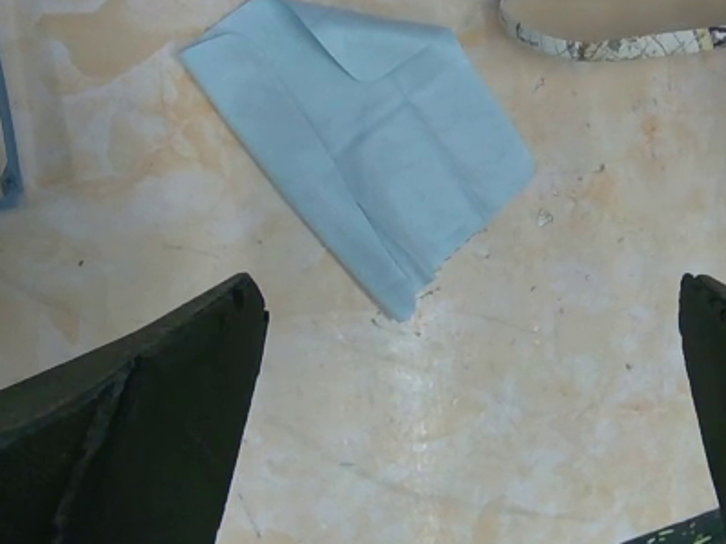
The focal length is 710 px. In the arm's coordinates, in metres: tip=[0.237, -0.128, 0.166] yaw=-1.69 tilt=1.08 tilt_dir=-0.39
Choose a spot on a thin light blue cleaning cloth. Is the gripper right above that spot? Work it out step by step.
Thin light blue cleaning cloth: pixel (368, 115)
Going straight down, the gripper lands at: (302, 300)
Error right in the image ≈ 0.024 m
Error up in the image ≈ 0.078 m
Image right, in the arm's axes = (cos(yaw), sin(yaw)) = (cos(-1.69), sin(-1.69)) = (-0.119, -0.993)
Image up, in the arm's axes = (-sin(yaw), cos(yaw)) = (0.993, -0.119)
Move = error right × image right + error up × image up = 0.024 × (-0.119, -0.993) + 0.078 × (0.993, -0.119) = (0.075, -0.033) m
Target = tip + move = (0.237, -0.128) + (0.075, -0.033) = (0.312, -0.161) m
Distance to move = √(0.075² + (-0.033)²) = 0.082 m
Lined up (within 0.02 m)? 0.082 ≥ 0.02, so no
